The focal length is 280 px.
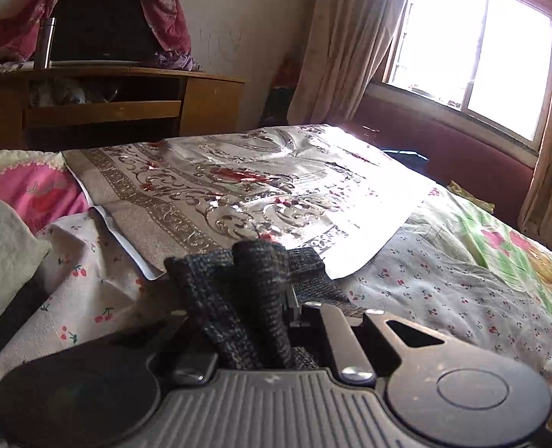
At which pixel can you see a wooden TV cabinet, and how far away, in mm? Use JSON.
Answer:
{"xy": [103, 100], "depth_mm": 828}

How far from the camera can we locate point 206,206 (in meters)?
0.333

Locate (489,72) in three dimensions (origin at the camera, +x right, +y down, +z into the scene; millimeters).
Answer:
(1669, -1179, 1531)

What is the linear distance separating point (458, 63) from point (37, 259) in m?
2.569

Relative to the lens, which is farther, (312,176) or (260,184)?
(312,176)

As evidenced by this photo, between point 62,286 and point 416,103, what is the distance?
2266 millimetres

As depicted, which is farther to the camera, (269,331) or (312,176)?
(312,176)

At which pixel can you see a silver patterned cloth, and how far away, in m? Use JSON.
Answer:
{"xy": [245, 184], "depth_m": 0.441}

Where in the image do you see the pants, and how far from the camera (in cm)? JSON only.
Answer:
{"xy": [253, 303], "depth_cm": 8.7}

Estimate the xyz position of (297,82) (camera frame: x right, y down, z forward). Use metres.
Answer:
(0.174, -1.124, 2.081)

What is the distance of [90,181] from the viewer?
33.6cm

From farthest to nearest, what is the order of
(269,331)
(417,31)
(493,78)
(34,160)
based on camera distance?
1. (417,31)
2. (493,78)
3. (34,160)
4. (269,331)

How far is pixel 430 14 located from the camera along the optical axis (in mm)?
1646

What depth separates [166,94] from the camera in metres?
1.022

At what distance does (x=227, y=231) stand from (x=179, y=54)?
107.5 cm

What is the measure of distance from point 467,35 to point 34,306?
8.896 ft

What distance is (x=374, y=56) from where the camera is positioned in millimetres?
1780

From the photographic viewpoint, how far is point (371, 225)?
0.433m

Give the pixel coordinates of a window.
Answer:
(468, 50)

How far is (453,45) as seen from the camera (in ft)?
5.370

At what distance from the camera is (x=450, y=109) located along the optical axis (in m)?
1.718
